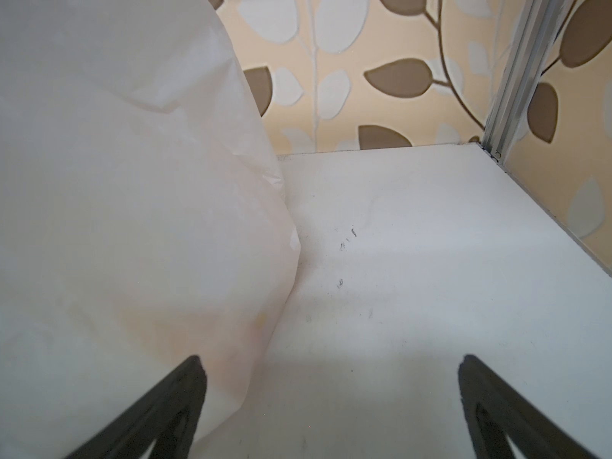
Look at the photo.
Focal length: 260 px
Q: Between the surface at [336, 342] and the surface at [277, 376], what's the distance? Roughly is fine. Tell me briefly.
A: My estimate is 5 cm.
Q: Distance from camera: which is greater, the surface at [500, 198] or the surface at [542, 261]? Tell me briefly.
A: The surface at [500, 198], by depth.
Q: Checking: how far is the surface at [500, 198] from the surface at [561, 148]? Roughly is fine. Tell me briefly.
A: ~12 cm
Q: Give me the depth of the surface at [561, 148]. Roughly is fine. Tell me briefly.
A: 31 cm from the camera.
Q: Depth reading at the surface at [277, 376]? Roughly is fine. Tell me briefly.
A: Around 19 cm.
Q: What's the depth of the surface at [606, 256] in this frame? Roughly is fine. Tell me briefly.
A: Somewhere near 26 cm.
